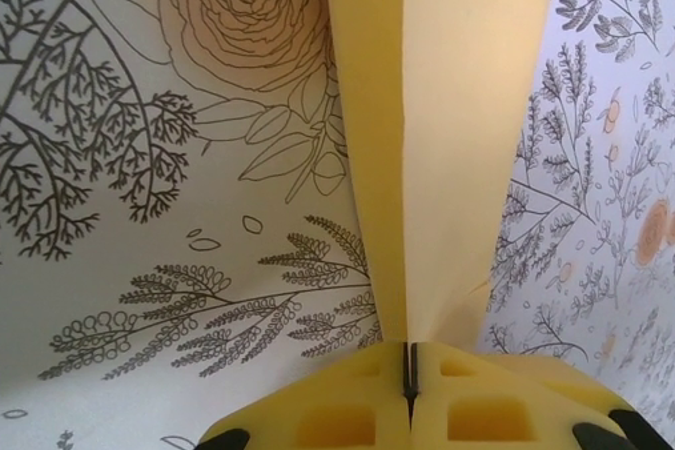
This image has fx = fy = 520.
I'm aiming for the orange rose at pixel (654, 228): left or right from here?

Right!

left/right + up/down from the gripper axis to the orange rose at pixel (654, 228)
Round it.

You'd move 0.14 metres right and 0.08 metres down.

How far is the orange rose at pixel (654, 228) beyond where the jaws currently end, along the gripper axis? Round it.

Around 0.18 metres to go.

